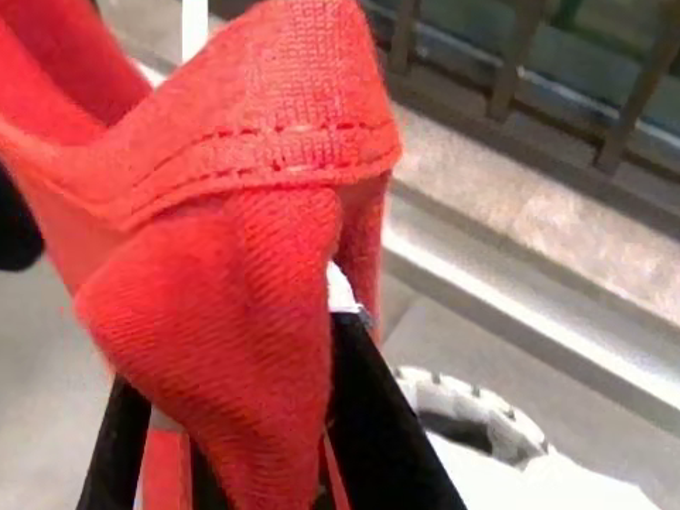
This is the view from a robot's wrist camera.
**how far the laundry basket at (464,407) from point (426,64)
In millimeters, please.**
425 millimeters

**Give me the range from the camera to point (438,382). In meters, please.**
0.943 meters

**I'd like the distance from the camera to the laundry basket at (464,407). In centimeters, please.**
94.4 centimeters

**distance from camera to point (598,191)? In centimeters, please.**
109.2 centimeters

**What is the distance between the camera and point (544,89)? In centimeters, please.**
107.7 centimeters

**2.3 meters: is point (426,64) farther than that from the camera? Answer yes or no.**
No

